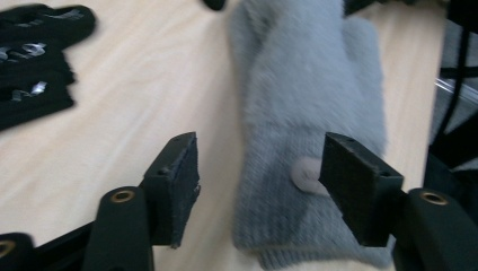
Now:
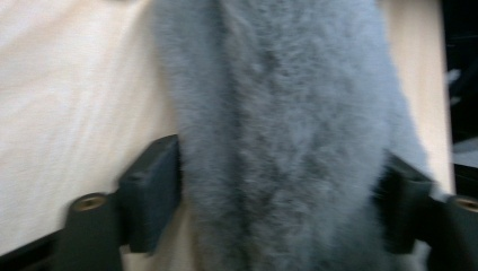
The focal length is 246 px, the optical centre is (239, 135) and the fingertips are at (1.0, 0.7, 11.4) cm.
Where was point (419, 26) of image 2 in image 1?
[420, 35]
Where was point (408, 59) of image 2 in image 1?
[403, 59]
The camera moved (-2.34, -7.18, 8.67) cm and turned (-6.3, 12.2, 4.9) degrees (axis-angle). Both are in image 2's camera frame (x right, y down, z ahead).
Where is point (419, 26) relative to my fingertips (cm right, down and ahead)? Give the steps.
In image 1: (420, 35)
Lens distortion: small
Without the rotation = (420, 35) rotated by (6.3, -12.2, -4.9) degrees = (347, 4)
Disparity in x = 347 − 419 = -72 px
Pixels from centre = 347 − 239 = 108 px
Depth = (focal length × move right − pixels from centre × move ahead) / disparity = (246 × (-2.34) − 108 × 8.67) / (-72) = (-575.64 − 936.36) / (-72) = -1512 / (-72) = 21.0 cm
Right of the camera ≈ 15.6 cm
Down from the camera ≈ -9.4 cm
Offset = (right, down, depth) − fingertips = (15.6, -9.4, 21.0) − (1.0, 0.7, 11.4) = (14.6, -10.1, 9.6) cm
Would closing now pinch that exact spot? no
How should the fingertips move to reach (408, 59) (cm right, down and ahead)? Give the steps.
In image 1: (403, 59)
Lens distortion: small
Without the rotation = (403, 59) rotated by (6.3, -12.2, -4.9) degrees = (333, 27)
Disparity in x = 333 − 408 = -75 px
Pixels from centre = 333 − 239 = 94 px
Depth = (focal length × move right − pixels from centre × move ahead) / disparity = (246 × (-2.34) − 94 × 8.67) / (-75) = (-575.64 − 814.98) / (-75) = -1390.62 / (-75) = 18.5 cm
Right of the camera ≈ 12.9 cm
Down from the camera ≈ -5.8 cm
Offset = (right, down, depth) − fingertips = (12.9, -5.8, 18.5) − (1.0, 0.7, 11.4) = (11.9, -6.5, 7.1) cm
Would closing now pinch that exact spot? no
